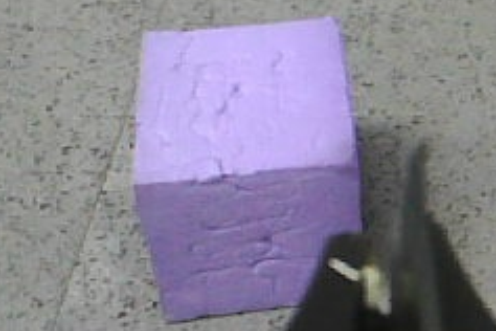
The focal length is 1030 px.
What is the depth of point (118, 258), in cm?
31.8
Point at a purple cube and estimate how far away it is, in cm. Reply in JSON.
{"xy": [245, 170], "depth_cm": 26.5}
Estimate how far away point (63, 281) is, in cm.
31.2
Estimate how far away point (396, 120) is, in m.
0.358
